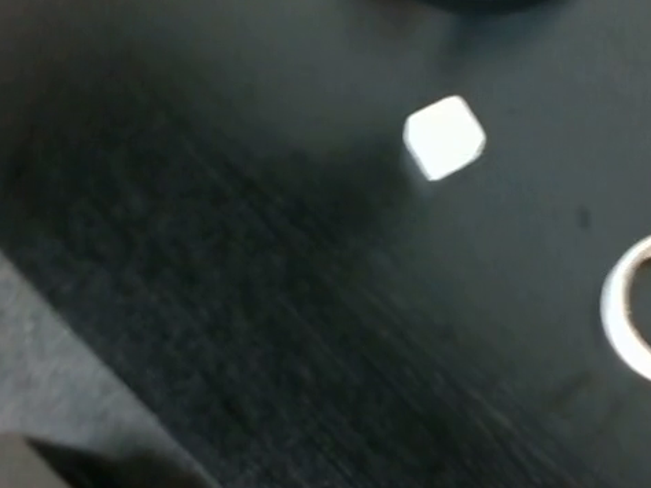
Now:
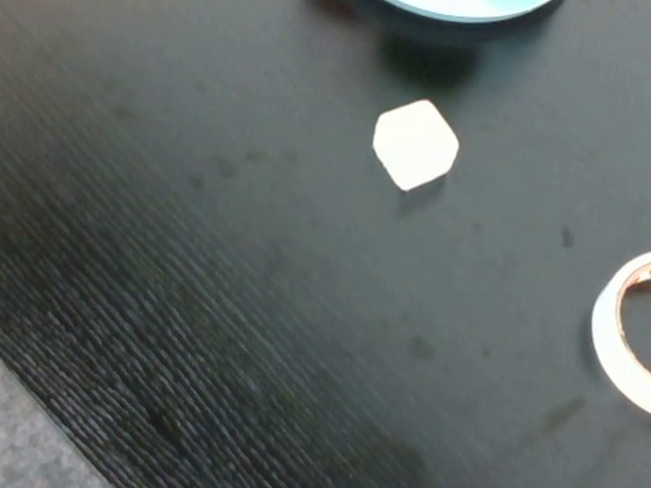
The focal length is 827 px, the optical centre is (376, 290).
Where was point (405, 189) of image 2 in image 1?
[435, 178]
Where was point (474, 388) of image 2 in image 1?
[495, 365]
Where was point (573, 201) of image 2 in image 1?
[591, 181]
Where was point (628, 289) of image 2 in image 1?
[638, 265]
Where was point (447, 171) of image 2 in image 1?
[473, 160]
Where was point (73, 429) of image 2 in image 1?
[161, 416]
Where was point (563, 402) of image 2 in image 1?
[574, 374]
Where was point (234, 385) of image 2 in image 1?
[289, 372]
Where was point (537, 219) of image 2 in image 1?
[556, 201]
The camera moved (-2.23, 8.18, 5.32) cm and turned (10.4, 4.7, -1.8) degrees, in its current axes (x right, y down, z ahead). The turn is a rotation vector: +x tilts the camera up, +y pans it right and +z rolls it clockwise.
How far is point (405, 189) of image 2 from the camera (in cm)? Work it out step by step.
Same point in image 1: (435, 178)
Lens distortion: small
With the camera's turn undone = (435, 178) rotated by (-10.4, -4.7, 1.8) degrees = (368, 330)
Parallax in y = 330 − 189 = 141 px
Pixels from centre = 330 − 290 = 40 px
Depth = (focal length × move down − pixels from centre × move ahead) ÷ parallax = (827 × 8.18 − 40 × 5.32) ÷ 141 = (6764.86 − 212.8) ÷ 141 = 6552.06 ÷ 141 = 46.5 cm
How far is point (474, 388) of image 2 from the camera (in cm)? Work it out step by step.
Same point in image 1: (495, 365)
Lens distortion: small
With the camera's turn undone = (495, 365) rotated by (-10.4, -4.7, 1.8) degrees = (424, 522)
Parallax in y = 522 − 388 = 134 px
Pixels from centre = 522 − 290 = 232 px
Depth = (focal length × move down − pixels from centre × move ahead) ÷ parallax = (827 × 8.18 − 232 × 5.32) ÷ 134 = (6764.86 − 1234.24) ÷ 134 = 5530.62 ÷ 134 = 41.3 cm
